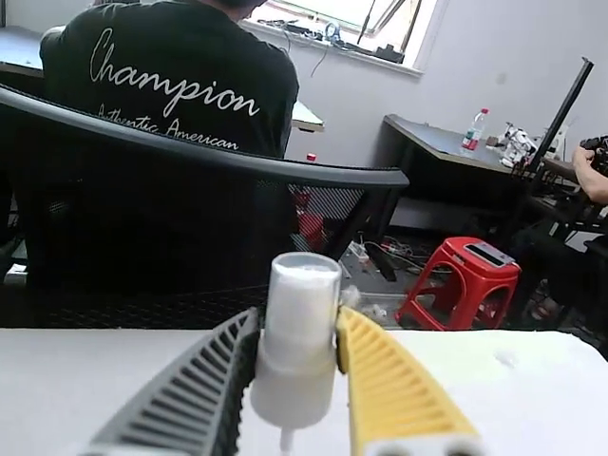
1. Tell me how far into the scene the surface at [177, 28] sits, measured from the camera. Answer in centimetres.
Approximately 59 centimeters
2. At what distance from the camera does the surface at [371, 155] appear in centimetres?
Approximately 241 centimeters
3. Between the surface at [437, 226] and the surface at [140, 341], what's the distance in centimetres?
Approximately 234 centimeters
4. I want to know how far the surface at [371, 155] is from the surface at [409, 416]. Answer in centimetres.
Approximately 239 centimeters
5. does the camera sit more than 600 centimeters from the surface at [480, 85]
No
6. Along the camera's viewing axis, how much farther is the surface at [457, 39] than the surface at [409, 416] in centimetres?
Approximately 211 centimeters
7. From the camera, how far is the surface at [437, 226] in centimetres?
Approximately 254 centimeters
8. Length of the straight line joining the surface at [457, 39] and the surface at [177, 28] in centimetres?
Approximately 199 centimeters
